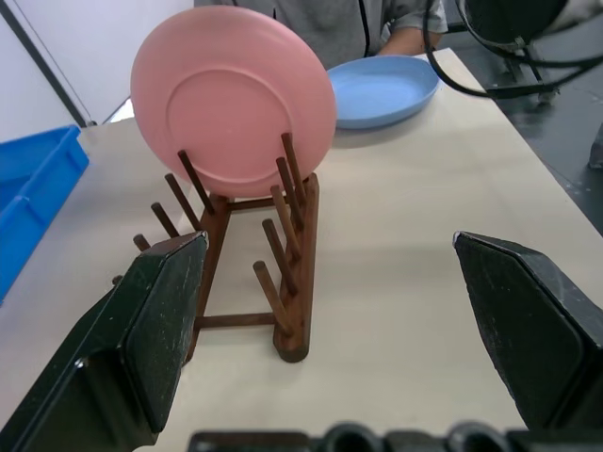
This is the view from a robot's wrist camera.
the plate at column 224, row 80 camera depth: 29.4 centimetres
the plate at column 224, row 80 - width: 17.7 centimetres
